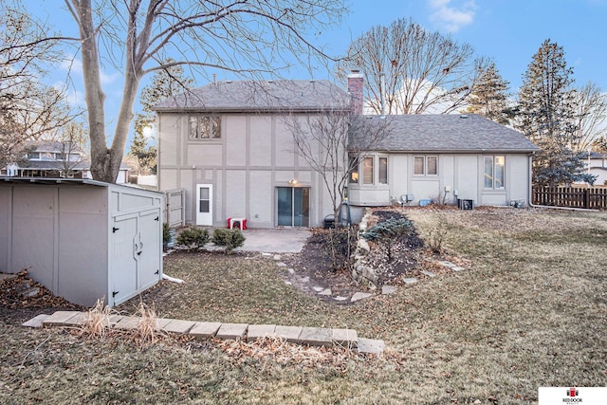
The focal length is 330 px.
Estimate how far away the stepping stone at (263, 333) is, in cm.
354.7
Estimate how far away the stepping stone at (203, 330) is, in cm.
359.4
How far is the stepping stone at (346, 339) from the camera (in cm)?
340.5
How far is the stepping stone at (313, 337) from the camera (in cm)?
343.8
